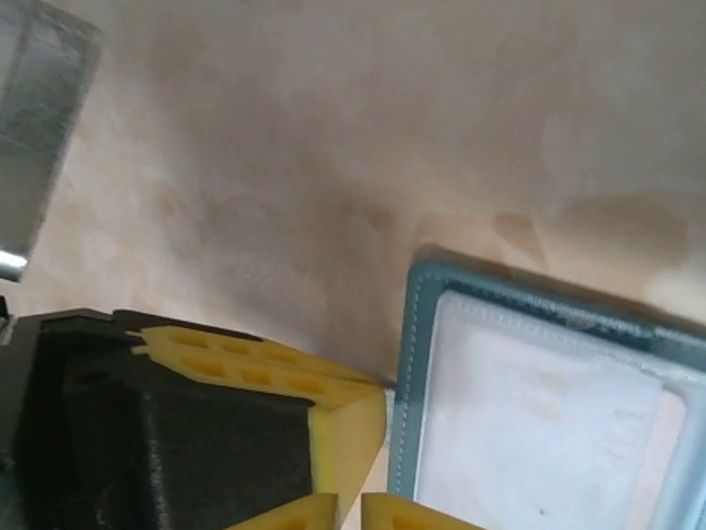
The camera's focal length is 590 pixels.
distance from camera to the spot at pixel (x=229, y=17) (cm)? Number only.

17.0

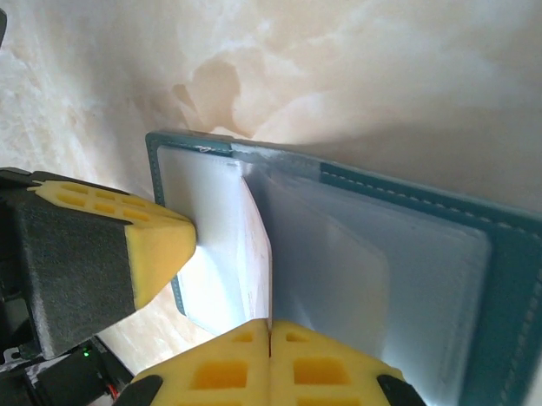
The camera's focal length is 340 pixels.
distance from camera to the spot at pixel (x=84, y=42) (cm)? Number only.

18.1

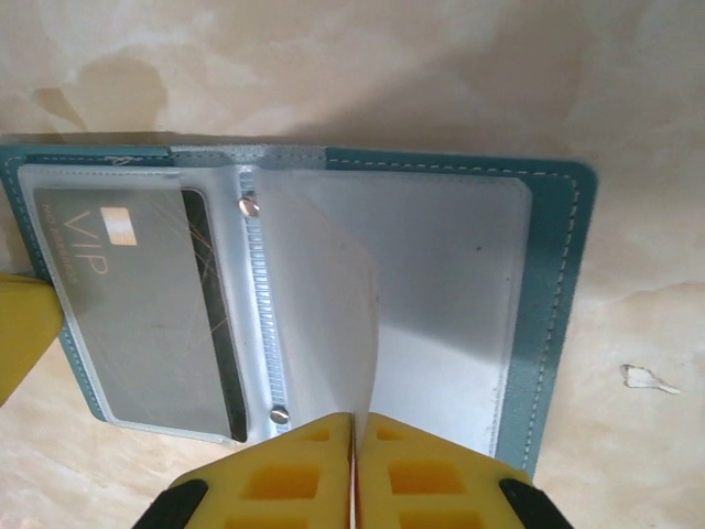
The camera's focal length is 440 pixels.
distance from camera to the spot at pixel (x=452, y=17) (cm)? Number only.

9.0

